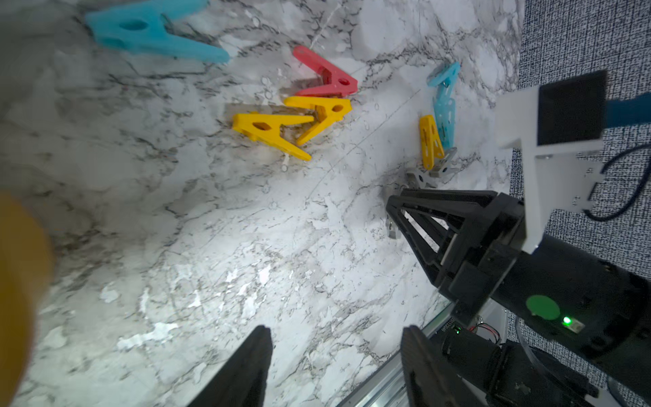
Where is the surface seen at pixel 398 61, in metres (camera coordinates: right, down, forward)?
(0.064, -0.129, 0.216)

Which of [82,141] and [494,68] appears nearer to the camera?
[82,141]

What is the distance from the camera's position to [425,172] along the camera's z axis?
0.263 meters

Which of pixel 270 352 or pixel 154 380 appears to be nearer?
pixel 270 352

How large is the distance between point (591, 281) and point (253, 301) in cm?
19.8

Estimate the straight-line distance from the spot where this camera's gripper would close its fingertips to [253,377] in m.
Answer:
0.033

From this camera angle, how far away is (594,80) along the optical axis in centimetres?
10.0

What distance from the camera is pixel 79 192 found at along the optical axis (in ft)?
0.339

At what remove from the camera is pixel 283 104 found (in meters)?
0.155

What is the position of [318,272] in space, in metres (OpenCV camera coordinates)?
(-0.010, 0.052, 0.193)

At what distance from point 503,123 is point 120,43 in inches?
7.62

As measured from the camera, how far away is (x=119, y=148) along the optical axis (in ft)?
0.359

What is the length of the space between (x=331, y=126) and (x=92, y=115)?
13.5 centimetres

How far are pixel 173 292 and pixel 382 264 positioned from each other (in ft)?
0.608

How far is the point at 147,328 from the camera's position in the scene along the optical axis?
0.126 metres

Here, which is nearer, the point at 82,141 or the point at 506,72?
the point at 82,141

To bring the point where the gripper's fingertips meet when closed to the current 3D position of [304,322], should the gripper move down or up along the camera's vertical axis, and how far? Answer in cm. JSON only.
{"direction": "down", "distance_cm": 4.0}

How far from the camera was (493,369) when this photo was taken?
0.289 meters

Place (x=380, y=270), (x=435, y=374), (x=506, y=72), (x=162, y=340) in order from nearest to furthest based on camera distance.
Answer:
1. (x=435, y=374)
2. (x=162, y=340)
3. (x=380, y=270)
4. (x=506, y=72)

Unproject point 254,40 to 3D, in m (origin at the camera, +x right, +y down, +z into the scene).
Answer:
(-0.047, -0.095, 0.139)

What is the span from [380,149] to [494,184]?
303 mm

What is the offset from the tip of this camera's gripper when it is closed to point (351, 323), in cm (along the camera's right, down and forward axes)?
(2.0, 5.8, 13.0)

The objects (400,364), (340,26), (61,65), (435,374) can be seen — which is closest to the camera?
(435,374)

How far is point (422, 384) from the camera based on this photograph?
0.073 metres

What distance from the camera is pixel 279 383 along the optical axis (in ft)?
0.603

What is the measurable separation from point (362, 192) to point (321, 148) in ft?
0.190

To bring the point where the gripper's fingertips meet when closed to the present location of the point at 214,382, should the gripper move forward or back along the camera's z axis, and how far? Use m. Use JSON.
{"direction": "back", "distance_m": 0.031}
